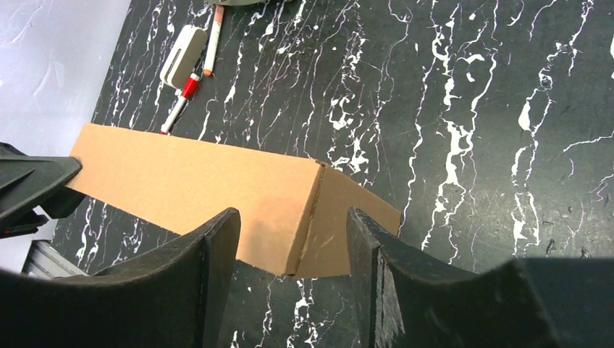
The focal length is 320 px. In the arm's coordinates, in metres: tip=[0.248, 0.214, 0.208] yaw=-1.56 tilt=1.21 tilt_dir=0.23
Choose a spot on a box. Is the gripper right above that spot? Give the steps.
Box: pixel (171, 179)
Going straight down, the gripper lands at: (305, 218)
Gap right in the picture ≈ -0.100 m
Gap up in the picture ≈ 0.034 m
Picture right, in the arm's axes = (cos(yaw), sin(yaw)) = (cos(-1.56), sin(-1.56)) = (0.011, -1.000)
Picture up, in the arm's axes = (-sin(yaw), cos(yaw)) = (1.000, 0.011)
Move = gap right × picture right + gap up × picture up = -0.100 × (0.011, -1.000) + 0.034 × (1.000, 0.011) = (0.033, 0.100) m
Target = tip + move = (0.248, 0.214) + (0.033, 0.100) = (0.281, 0.314) m
Distance to move = √(0.033² + 0.100²) = 0.105 m
Lined up (within 0.02 m)? 0.105 ≥ 0.02, so no
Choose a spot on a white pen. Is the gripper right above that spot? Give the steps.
White pen: pixel (211, 48)
Going straight down, the gripper lands at: (305, 218)
Gap right in the picture ≈ -0.258 m
Gap up in the picture ≈ 0.311 m
Picture right, in the arm's axes = (cos(yaw), sin(yaw)) = (cos(-1.56), sin(-1.56)) = (0.011, -1.000)
Picture up, in the arm's axes = (-sin(yaw), cos(yaw)) = (1.000, 0.011)
Move = gap right × picture right + gap up × picture up = -0.258 × (0.011, -1.000) + 0.311 × (1.000, 0.011) = (0.308, 0.261) m
Target = tip + move = (0.248, 0.214) + (0.308, 0.261) = (0.556, 0.475) m
Distance to move = √(0.308² + 0.261²) = 0.404 m
Lined up (within 0.02 m)? 0.404 ≥ 0.02, so no
